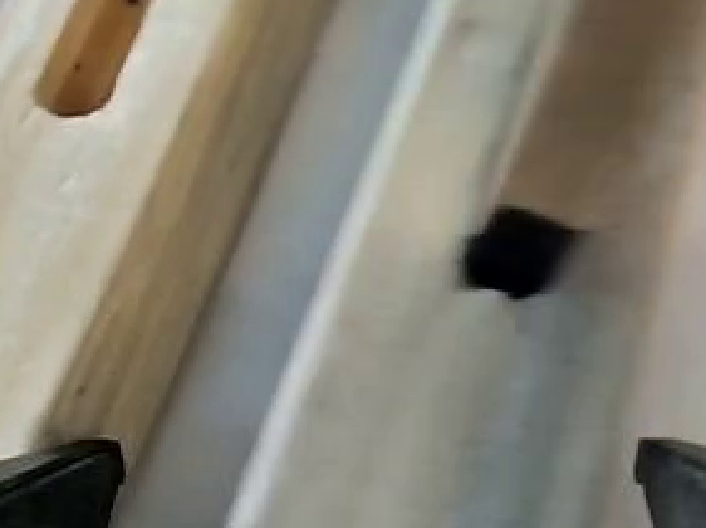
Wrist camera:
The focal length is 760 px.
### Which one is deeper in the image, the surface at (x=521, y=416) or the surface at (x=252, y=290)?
The surface at (x=252, y=290)

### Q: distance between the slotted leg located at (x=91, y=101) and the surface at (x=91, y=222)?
2.3 centimetres

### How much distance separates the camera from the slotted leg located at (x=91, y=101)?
12.1 centimetres

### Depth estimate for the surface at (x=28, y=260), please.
10.6 centimetres

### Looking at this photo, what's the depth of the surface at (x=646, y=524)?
10.1 centimetres

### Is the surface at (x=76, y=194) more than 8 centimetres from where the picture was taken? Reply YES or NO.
YES

